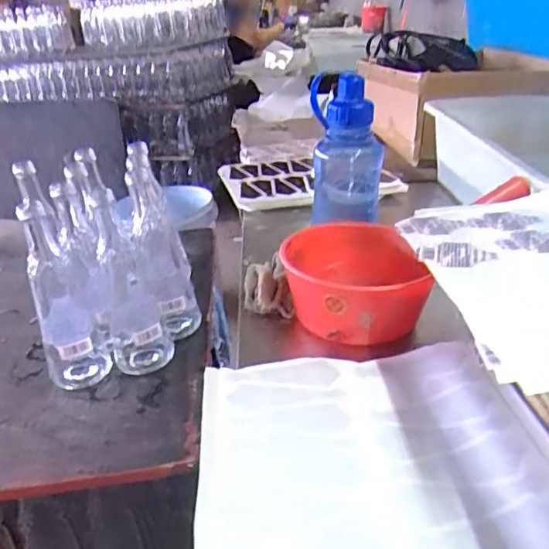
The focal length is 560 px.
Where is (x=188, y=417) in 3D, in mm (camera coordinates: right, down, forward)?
(-88, 145, 568)

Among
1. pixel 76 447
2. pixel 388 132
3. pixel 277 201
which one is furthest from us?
pixel 388 132

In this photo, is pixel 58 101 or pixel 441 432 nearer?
pixel 441 432

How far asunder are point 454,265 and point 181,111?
2012 millimetres

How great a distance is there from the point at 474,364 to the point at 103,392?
39.6 centimetres

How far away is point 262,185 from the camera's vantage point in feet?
3.458

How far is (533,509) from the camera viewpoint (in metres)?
0.386

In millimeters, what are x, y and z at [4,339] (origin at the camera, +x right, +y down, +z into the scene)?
(-368, 89, 759)

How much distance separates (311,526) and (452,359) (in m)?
0.232

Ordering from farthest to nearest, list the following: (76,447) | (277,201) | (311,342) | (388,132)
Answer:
(388,132), (277,201), (311,342), (76,447)

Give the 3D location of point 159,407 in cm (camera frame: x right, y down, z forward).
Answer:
(-12.2, 14.0, 59.1)

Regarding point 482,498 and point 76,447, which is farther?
point 76,447

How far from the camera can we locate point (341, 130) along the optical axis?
68.3cm

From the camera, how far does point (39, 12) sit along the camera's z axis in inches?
98.03

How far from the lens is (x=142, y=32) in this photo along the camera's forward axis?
7.466ft

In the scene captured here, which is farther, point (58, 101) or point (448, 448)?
point (58, 101)

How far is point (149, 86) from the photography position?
227.9 centimetres

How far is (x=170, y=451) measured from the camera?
1.732ft

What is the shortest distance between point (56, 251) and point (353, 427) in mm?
363

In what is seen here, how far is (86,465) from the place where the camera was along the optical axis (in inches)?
20.74

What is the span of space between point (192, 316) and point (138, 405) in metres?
0.158

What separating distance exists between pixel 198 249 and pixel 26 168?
0.324 m

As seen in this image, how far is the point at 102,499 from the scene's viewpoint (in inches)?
23.88
